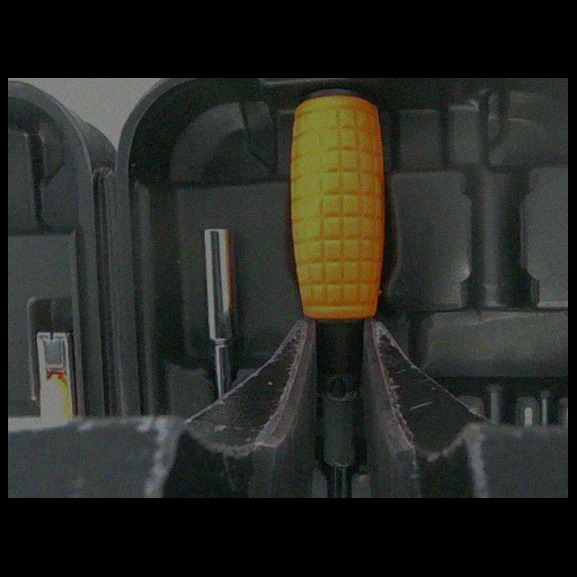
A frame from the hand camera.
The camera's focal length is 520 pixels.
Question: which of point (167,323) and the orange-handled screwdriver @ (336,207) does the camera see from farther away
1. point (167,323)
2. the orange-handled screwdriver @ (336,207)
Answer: 1

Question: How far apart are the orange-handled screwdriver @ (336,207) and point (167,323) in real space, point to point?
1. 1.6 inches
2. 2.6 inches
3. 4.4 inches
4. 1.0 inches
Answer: 2

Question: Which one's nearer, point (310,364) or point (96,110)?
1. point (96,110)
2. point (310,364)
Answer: 2

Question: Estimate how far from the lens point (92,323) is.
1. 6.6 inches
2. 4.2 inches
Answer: 1

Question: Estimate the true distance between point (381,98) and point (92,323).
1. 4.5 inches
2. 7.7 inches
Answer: 1

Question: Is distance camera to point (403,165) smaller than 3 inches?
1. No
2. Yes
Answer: 1

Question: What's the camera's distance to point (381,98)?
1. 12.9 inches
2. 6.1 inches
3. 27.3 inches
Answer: 2

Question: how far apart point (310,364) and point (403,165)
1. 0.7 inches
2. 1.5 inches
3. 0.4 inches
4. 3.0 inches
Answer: 4

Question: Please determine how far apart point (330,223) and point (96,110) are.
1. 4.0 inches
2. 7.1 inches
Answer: 1

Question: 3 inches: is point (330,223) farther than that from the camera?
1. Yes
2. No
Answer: 1

